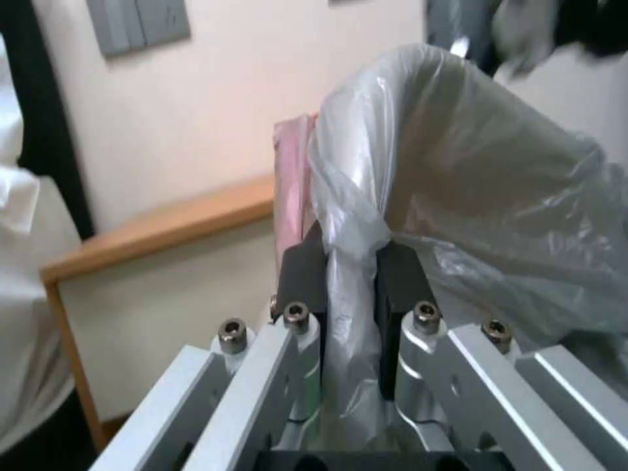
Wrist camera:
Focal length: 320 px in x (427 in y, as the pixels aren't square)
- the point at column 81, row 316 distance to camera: 0.373 m.
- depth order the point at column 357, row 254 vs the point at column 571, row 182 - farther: The point at column 571, row 182.
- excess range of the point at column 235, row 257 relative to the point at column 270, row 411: 0.314 m.
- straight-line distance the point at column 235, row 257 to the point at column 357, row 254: 0.297 m.
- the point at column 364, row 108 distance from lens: 0.121 m.
